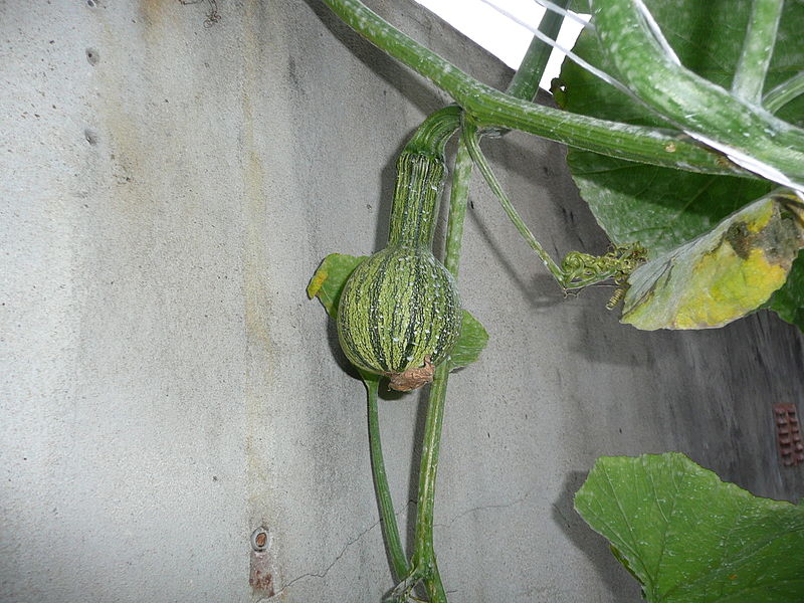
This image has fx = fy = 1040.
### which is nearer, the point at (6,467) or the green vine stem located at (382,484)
the point at (6,467)

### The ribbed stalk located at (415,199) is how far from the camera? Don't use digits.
eighty-three centimetres

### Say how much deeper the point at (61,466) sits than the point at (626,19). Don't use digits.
eleven centimetres

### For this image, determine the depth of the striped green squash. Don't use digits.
seventy-nine centimetres

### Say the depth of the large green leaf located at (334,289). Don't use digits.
eighty-nine centimetres

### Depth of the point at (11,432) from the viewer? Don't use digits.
seventy centimetres

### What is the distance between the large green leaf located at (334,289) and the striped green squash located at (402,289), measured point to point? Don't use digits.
twelve centimetres

